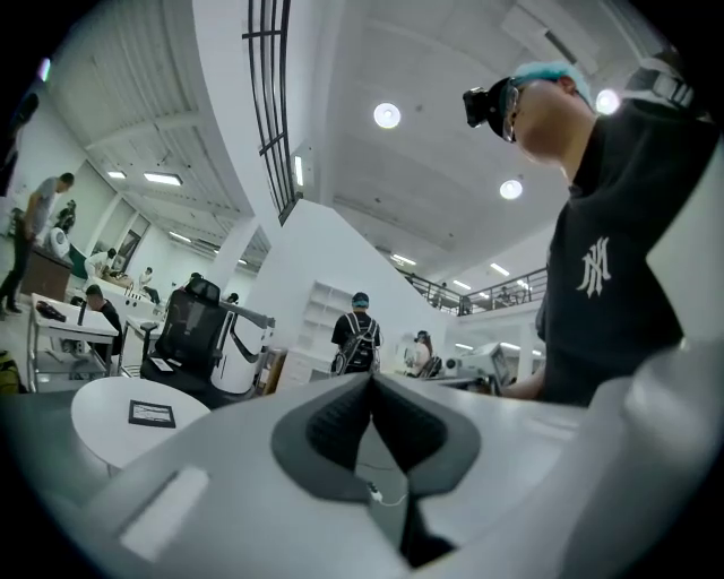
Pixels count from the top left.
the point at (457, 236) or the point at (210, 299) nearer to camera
It's the point at (210, 299).
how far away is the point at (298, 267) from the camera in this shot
Estimated at 9.8 feet.
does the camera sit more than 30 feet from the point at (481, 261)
no
